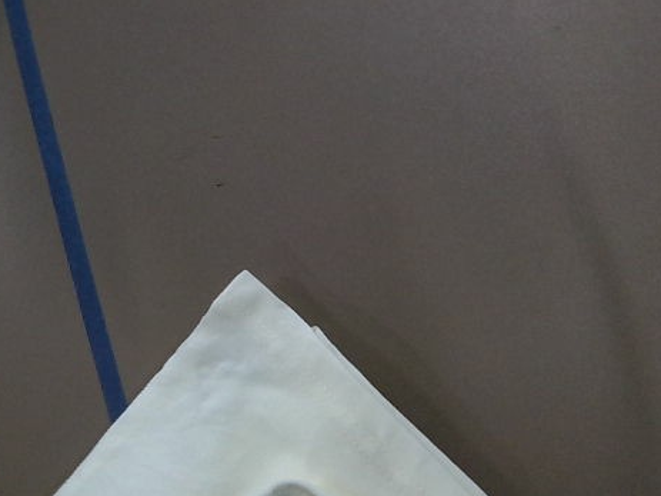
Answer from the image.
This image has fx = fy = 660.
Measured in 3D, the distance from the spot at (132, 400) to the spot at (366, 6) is 7.8 in.
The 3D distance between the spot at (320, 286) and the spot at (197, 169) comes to 3.0 in.
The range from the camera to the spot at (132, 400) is 11.3 in.
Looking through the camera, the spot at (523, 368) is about 10.2 in away.
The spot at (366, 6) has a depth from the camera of 10.9 in.
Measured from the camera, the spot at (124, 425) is 11.1 in away.
